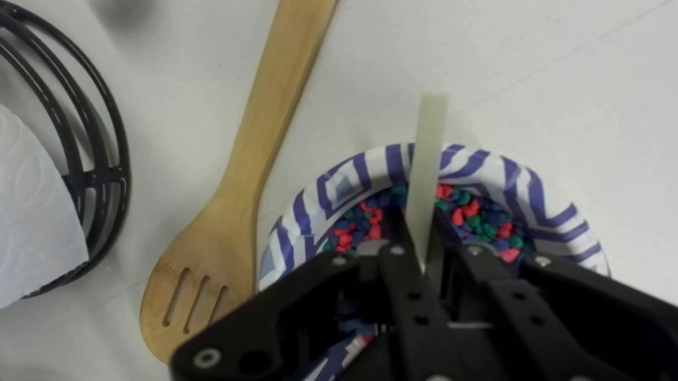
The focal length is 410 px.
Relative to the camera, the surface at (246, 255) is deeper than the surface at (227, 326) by 4.7 inches.
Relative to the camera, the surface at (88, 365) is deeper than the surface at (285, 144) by 2.3 inches.
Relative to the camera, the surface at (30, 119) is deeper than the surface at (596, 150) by 1.7 inches.
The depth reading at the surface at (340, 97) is 7.6 inches.
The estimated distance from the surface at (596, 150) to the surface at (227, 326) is 6.7 inches.
